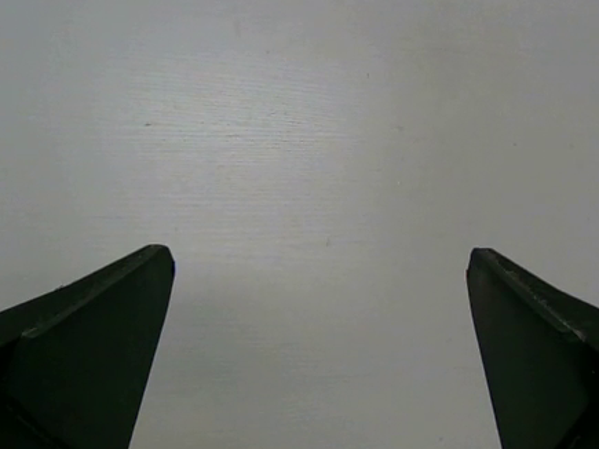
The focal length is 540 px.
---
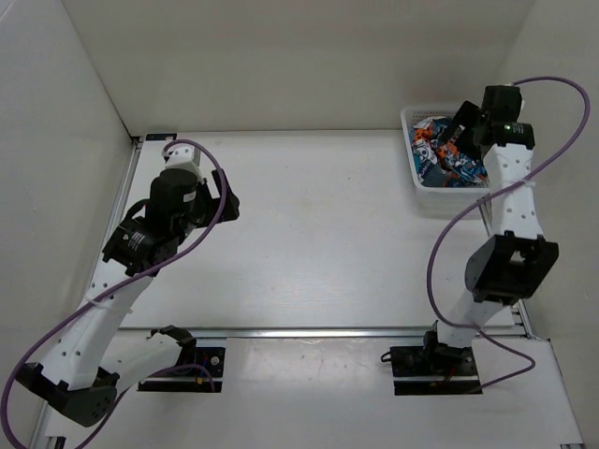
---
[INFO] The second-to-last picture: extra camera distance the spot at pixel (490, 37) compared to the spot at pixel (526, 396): 40 cm
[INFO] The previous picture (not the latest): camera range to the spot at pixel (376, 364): 45 cm
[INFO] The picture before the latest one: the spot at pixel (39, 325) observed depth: 9 cm
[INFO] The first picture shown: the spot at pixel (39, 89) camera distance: 42 cm
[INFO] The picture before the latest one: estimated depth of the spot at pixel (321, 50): 46 cm
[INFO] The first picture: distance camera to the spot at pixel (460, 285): 47 cm
